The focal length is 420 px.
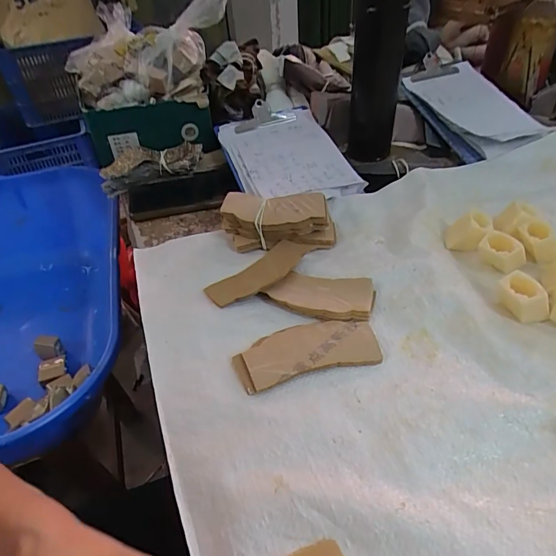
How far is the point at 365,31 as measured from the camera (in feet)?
1.684

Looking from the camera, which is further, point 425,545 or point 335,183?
point 335,183

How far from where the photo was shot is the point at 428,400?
0.314 meters

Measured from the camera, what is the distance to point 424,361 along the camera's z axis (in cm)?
34.7

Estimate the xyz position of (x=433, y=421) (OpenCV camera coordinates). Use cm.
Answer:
(11.3, 10.4, 30.2)

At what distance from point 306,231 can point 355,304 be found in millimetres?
111

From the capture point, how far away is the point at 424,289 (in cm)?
39.6

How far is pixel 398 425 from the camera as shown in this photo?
0.995ft

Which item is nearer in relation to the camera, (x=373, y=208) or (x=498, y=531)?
(x=498, y=531)

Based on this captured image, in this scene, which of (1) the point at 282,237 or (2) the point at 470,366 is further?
(1) the point at 282,237

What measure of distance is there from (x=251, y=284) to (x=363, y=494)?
211 mm

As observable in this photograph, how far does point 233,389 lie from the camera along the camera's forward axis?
333 mm

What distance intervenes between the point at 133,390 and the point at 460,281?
3.311 feet

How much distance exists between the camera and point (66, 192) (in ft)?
2.681

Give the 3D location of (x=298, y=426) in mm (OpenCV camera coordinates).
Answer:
(15, 110, 307)

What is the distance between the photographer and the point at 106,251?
81.5cm

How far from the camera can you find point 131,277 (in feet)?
3.366

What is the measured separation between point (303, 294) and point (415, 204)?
0.203m

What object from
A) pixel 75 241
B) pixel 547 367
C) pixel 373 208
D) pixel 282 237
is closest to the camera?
pixel 547 367

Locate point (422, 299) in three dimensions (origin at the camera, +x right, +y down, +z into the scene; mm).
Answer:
(136, 20, 389)

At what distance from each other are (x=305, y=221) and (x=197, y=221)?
0.475ft

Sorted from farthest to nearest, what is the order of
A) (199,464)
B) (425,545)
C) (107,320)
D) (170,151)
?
(107,320)
(170,151)
(199,464)
(425,545)

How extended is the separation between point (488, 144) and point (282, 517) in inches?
22.17
